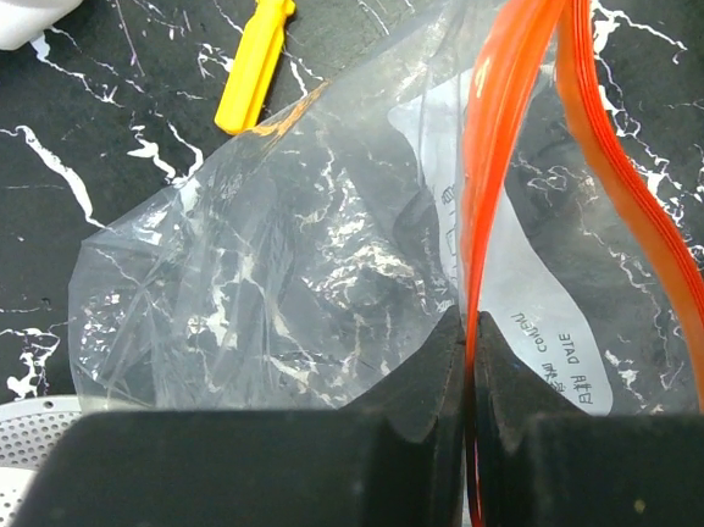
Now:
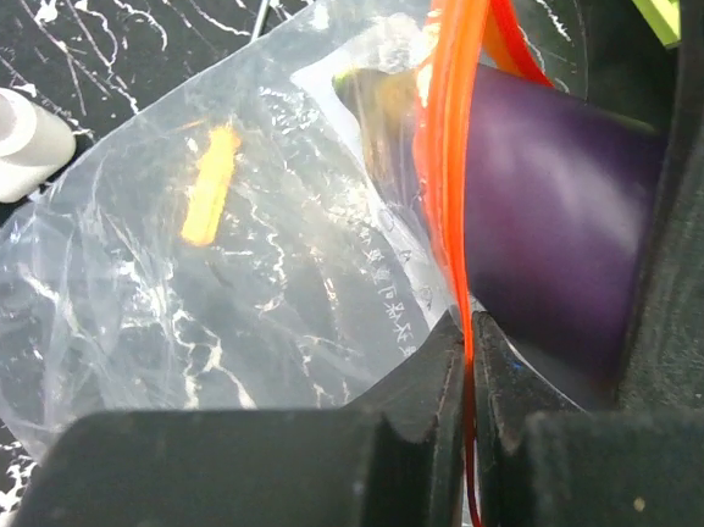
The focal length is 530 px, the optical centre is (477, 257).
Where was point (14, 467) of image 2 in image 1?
[26, 355]
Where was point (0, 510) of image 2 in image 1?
[14, 395]
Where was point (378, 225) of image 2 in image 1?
[450, 138]
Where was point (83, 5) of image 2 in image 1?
out of view
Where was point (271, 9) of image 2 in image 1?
out of view
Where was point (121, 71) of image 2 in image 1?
out of view
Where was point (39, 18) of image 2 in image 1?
out of view
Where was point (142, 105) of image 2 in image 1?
out of view
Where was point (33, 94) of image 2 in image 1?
out of view
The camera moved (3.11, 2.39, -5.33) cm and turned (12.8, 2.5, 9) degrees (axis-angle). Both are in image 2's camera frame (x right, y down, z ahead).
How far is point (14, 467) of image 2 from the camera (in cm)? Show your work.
In image 1: (26, 355)
Lens distortion: too large to triangulate
Depth by eye ≈ 27.8 cm
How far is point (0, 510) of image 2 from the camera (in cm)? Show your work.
In image 1: (14, 395)
Lens distortion: too large to triangulate
Depth by eye ≈ 27.5 cm
